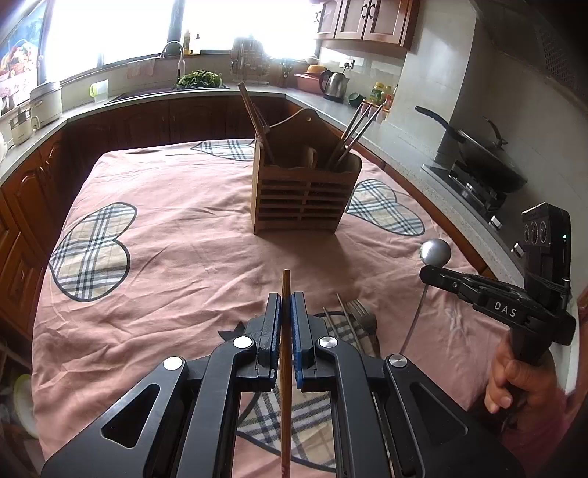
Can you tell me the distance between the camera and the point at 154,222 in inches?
12.84

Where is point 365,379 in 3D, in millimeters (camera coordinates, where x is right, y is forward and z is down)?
(26, 58, 43)

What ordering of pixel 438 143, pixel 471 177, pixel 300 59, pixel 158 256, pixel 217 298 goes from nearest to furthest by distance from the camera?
pixel 217 298 → pixel 158 256 → pixel 471 177 → pixel 438 143 → pixel 300 59

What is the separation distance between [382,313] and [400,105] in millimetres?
1013

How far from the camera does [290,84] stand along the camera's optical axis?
150.9 centimetres

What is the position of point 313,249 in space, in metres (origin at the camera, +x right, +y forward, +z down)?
(0.047, 0.345, 0.012)

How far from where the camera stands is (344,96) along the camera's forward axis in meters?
1.320

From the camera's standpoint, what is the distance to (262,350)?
0.075 metres

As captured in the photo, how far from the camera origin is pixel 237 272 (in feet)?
0.954

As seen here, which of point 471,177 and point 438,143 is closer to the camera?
point 471,177

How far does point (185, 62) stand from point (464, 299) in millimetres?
1958

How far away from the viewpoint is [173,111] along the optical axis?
1051mm

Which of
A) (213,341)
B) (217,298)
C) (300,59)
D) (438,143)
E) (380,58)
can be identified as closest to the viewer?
(213,341)

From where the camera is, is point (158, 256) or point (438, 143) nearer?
point (158, 256)

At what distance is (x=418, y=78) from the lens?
676 mm

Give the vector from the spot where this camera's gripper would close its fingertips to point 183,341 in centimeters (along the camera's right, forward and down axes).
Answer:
(-10.5, 7.7, 7.1)

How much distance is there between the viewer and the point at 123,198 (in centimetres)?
35.3

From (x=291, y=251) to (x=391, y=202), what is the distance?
30.1 cm

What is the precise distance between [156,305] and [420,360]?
1.120ft

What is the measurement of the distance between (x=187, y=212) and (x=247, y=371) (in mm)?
333

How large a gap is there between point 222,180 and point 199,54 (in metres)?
1.588

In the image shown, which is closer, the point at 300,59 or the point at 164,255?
the point at 164,255

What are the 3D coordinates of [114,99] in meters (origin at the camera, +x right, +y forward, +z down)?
(-1.121, 0.964, -0.942)

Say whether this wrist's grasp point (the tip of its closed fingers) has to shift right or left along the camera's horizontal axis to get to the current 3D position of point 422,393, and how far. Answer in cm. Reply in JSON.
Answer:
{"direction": "right", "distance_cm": 4.4}

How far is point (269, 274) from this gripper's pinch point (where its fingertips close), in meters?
0.169

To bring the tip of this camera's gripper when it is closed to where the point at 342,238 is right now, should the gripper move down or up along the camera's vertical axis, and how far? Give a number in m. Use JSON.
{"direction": "up", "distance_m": 0.040}

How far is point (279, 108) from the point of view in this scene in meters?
1.259
